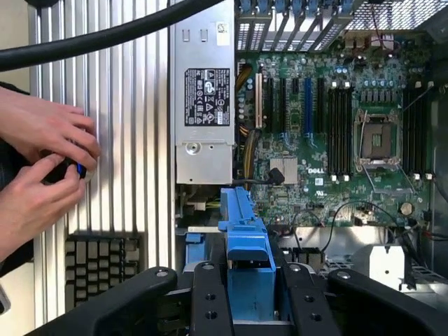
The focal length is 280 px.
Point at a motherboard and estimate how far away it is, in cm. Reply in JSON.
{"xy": [341, 115], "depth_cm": 45.2}
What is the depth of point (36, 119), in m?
0.40
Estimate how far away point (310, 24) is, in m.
0.36
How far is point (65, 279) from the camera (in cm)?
45.5
